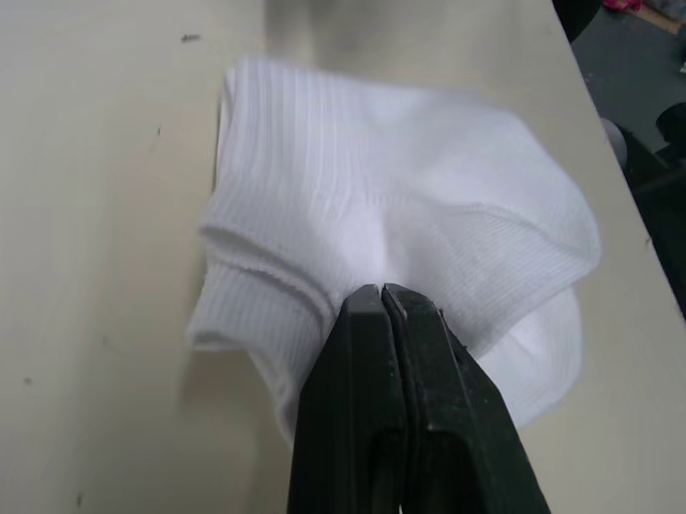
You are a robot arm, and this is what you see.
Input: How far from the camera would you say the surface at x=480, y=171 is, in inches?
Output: ~4.6 in
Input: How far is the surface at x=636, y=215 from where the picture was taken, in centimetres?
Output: ~15.8 cm
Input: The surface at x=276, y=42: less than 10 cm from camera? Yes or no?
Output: No
